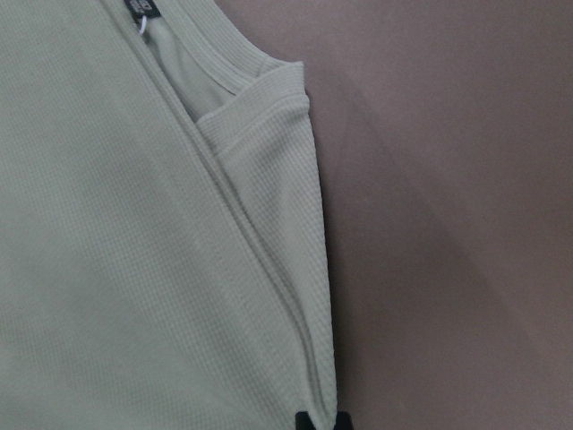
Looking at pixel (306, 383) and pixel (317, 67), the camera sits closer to pixel (306, 383).
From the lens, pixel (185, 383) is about 20.0 cm away.
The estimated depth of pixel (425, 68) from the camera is 20.2 cm.
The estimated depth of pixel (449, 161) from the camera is 19.8 cm.
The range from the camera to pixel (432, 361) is 19.7 cm.
